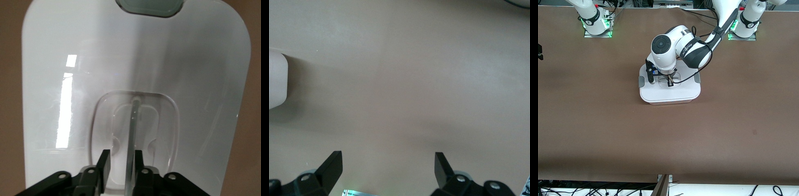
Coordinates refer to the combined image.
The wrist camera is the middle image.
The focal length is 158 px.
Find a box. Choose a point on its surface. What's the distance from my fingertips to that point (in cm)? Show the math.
Where the fingertips would meet: pixel (390, 156), depth ≈ 16.4 cm
Box: pixel (277, 83), depth ≈ 49.9 cm
Ahead = object depth − fingertip depth = 49.9 − 16.4 = 33.5 cm
Right of the fingertips ≈ -38.4 cm
Down from the fingertips ≈ -10.8 cm
Straight-line distance = √(ahead² + right² + down²) = √(33.5² + (-38.4)² + (-10.8)²) = 52.1 cm
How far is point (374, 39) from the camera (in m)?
0.562
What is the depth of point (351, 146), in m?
0.632
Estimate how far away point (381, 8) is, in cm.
54.4
